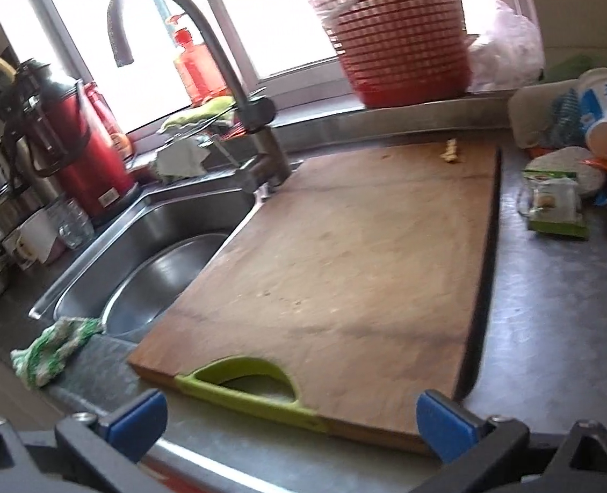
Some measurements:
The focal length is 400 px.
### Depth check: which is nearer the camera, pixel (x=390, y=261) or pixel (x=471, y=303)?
pixel (x=471, y=303)

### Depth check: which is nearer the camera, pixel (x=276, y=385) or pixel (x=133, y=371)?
pixel (x=276, y=385)

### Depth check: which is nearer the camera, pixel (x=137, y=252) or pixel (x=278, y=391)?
pixel (x=278, y=391)

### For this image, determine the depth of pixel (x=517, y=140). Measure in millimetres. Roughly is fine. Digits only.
411

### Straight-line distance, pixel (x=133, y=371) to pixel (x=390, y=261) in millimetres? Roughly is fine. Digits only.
235

